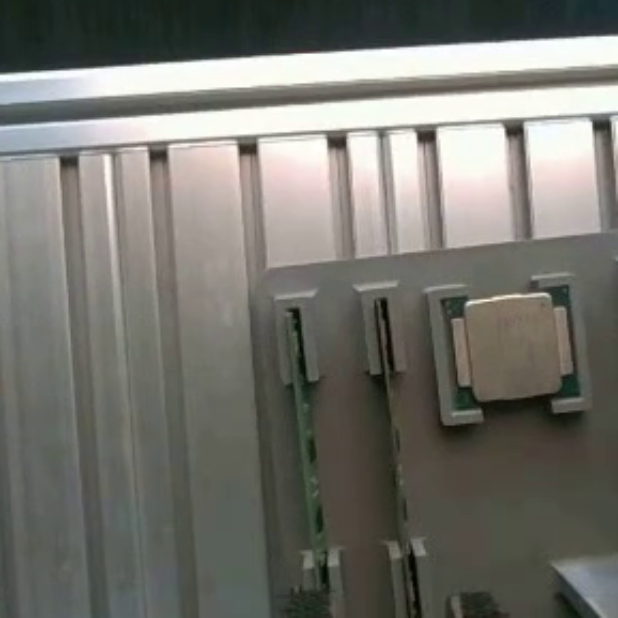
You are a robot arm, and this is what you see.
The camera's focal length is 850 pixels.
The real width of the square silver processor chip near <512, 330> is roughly 38 mm.
